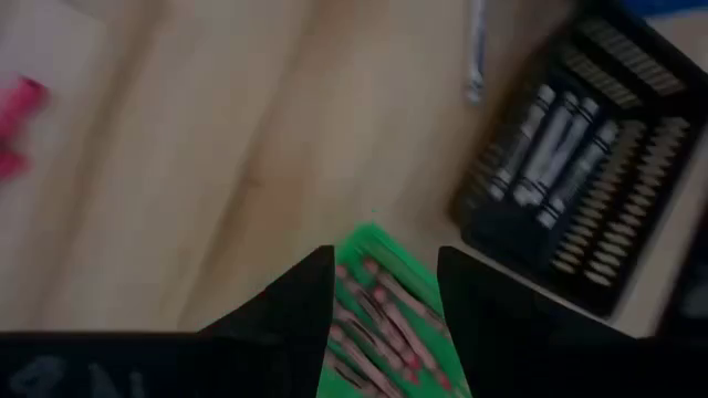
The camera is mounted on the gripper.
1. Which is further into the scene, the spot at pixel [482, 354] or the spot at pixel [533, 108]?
The spot at pixel [533, 108] is the farther one.
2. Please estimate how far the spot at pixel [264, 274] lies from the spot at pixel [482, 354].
0.163 m
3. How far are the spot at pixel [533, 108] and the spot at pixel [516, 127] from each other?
Best guess: 0.019 m.
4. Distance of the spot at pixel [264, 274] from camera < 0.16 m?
nope
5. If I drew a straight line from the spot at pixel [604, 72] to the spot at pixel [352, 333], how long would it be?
About 0.233 m.
